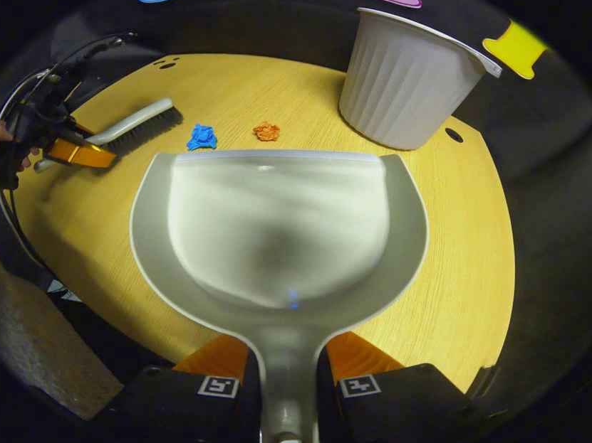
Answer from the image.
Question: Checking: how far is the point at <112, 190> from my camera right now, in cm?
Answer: 24.1

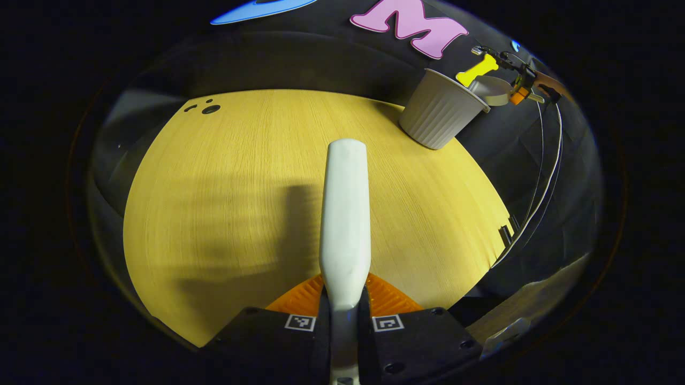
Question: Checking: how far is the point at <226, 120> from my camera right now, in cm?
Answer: 30.1

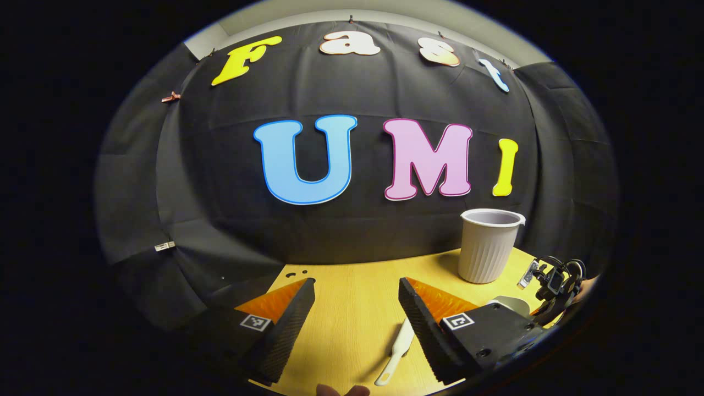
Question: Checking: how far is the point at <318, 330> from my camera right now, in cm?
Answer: 33.7

